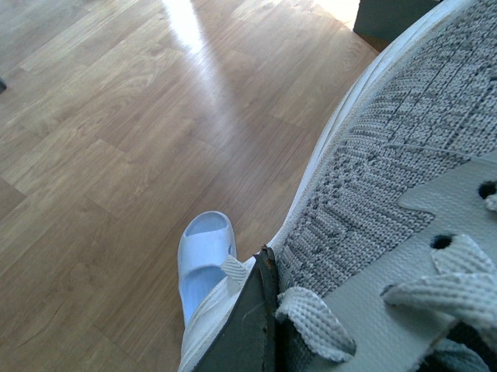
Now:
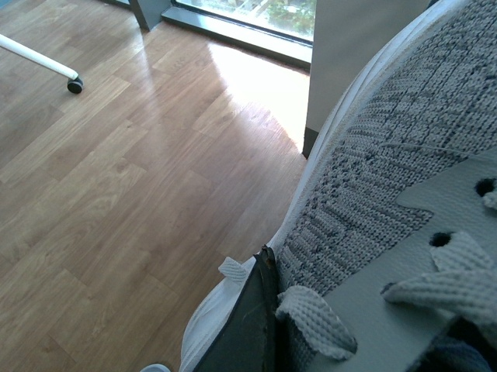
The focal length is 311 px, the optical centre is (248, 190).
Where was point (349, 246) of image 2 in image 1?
on the gripper
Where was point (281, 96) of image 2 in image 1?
hidden
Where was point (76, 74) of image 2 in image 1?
hidden
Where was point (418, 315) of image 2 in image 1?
on the gripper
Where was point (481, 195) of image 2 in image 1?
on the gripper
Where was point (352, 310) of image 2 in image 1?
on the gripper
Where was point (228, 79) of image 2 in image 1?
hidden
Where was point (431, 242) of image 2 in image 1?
on the gripper
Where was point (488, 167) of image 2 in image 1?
on the gripper
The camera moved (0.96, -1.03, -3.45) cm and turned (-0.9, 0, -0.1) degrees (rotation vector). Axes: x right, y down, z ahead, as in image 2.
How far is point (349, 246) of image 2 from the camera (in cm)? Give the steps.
Match in image 1: it moves with the camera, so can't triangulate
Estimated depth ≈ 7.5 cm
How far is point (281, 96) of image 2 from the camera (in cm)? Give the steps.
Match in image 1: hidden, so can't triangulate
Estimated depth ≈ 101.6 cm
